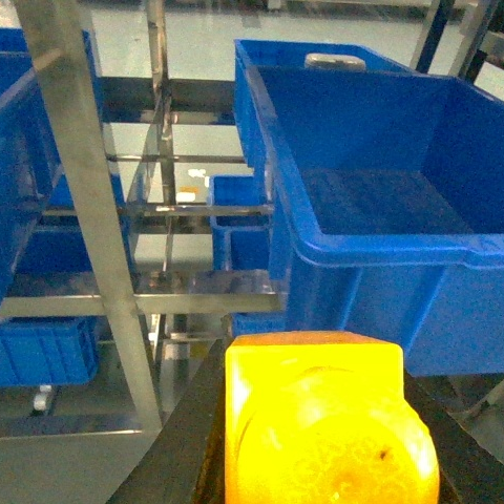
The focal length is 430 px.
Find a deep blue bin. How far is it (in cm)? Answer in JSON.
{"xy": [405, 201], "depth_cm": 70.2}
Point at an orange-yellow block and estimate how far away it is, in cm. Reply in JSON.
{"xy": [321, 420], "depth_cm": 6.0}
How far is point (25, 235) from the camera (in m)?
0.520
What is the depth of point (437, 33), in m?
0.938
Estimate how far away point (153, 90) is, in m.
1.009
